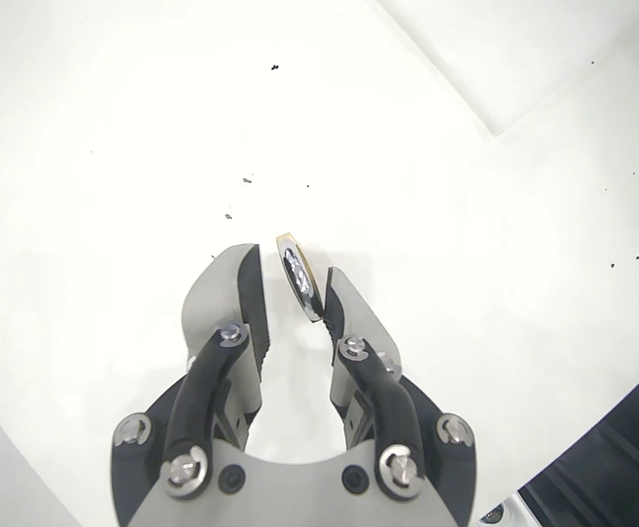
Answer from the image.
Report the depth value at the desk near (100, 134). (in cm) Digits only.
16.7
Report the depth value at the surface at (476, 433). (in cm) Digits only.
18.0
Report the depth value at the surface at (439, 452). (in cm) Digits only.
6.7
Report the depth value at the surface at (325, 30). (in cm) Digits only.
17.3
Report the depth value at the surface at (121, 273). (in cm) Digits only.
16.7
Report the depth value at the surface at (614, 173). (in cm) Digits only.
18.5
